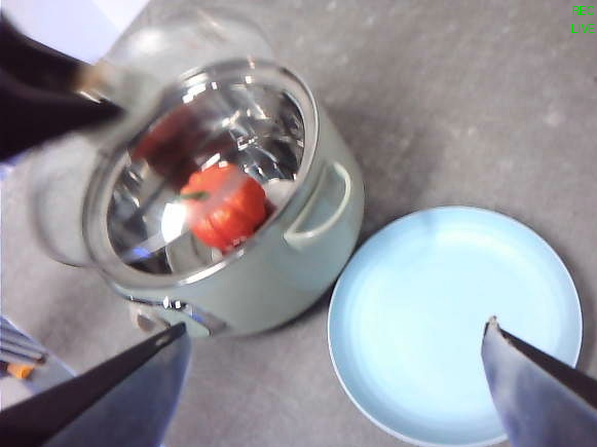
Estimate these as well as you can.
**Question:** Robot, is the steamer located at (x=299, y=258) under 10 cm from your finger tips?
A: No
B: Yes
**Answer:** A: No

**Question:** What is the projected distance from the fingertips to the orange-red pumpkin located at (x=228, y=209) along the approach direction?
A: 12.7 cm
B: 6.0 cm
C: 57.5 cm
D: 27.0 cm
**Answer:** D: 27.0 cm

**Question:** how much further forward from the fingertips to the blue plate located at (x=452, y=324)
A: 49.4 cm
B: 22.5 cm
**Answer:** B: 22.5 cm

